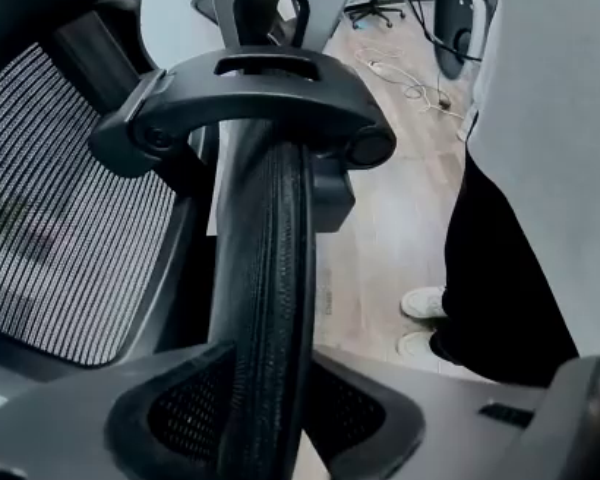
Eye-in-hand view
front-most of the spot at pixel [428, 204], the spot at pixel [436, 66] = The spot at pixel [428, 204].
front-most of the spot at pixel [350, 250], the spot at pixel [360, 340] = The spot at pixel [360, 340].
front-most of the spot at pixel [435, 95], the spot at pixel [400, 65] = The spot at pixel [435, 95].
camera depth of the spot at pixel [404, 205] = 1000 millimetres.
